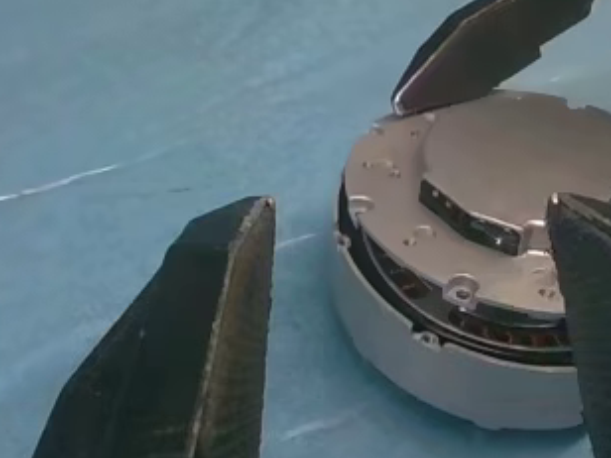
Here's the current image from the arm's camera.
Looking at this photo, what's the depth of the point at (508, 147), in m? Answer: 0.194 m
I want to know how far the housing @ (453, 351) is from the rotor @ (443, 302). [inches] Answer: 0.4 in
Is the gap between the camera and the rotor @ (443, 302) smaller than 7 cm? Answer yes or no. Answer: no
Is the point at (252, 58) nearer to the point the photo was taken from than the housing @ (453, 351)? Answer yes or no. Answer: no
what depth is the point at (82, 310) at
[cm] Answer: 21.4 cm
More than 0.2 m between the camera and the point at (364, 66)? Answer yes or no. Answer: yes
